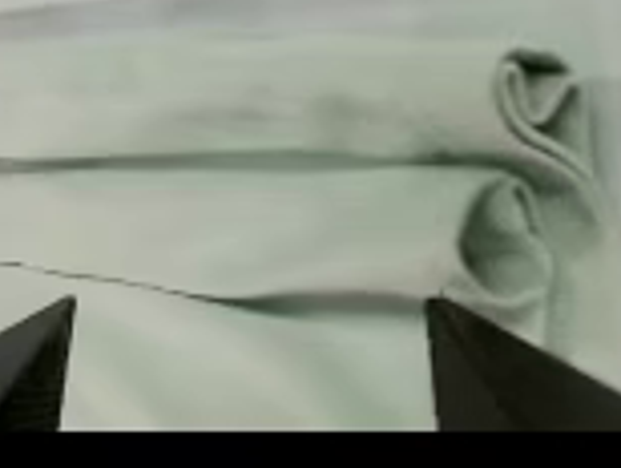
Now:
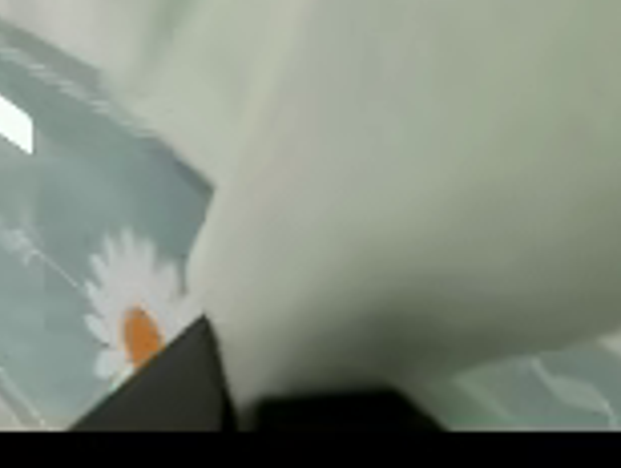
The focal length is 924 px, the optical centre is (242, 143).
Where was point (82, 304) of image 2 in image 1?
out of view
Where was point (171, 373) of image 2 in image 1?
on the gripper
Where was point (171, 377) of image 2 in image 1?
on the gripper
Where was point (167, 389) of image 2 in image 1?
on the gripper
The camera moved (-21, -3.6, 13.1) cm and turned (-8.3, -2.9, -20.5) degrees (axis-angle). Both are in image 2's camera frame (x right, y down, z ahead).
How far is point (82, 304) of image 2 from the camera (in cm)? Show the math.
In image 1: out of view, so can't triangulate
Depth: about 56.7 cm
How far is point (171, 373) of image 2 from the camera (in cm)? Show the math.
In image 1: it moves with the camera, so can't triangulate
Depth: about 15.2 cm
